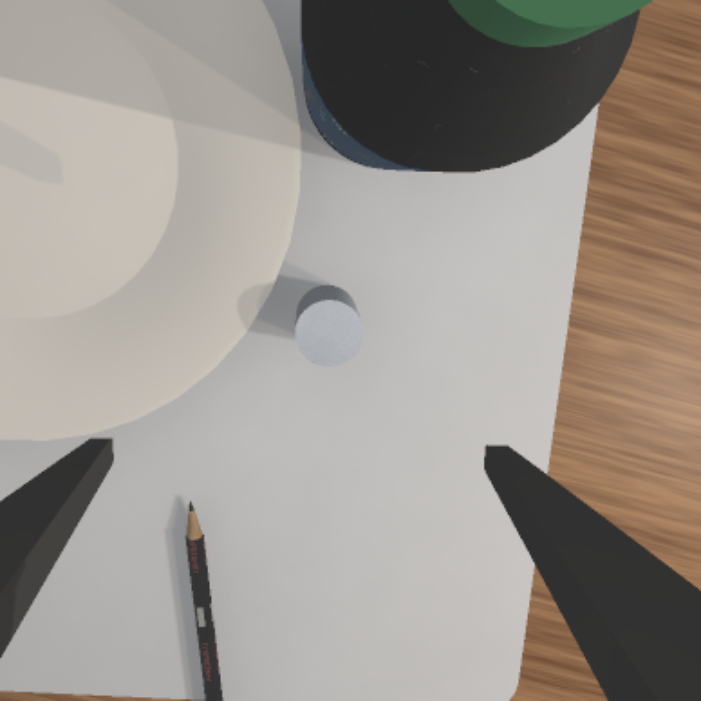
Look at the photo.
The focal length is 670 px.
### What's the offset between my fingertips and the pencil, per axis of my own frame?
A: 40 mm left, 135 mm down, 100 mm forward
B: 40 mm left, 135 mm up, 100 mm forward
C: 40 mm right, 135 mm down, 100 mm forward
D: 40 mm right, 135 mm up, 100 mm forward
A

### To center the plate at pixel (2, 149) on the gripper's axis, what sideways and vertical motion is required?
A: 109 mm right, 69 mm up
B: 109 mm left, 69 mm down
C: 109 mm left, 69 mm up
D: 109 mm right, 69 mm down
C

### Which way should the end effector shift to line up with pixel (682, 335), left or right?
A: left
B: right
B

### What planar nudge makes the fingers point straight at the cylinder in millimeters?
10 mm right, 10 mm up

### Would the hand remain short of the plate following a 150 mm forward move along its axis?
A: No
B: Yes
A

